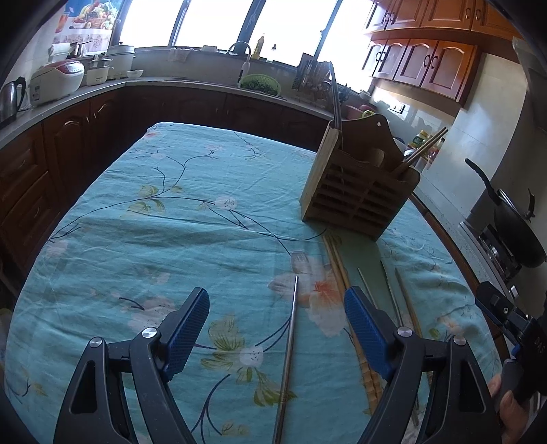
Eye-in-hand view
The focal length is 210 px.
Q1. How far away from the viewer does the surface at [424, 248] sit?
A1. 0.382 meters.

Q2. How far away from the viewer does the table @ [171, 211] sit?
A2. 0.235 meters.

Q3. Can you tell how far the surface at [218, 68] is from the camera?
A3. 1.252 meters.

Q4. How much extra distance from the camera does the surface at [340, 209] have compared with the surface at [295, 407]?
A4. 0.172 meters.

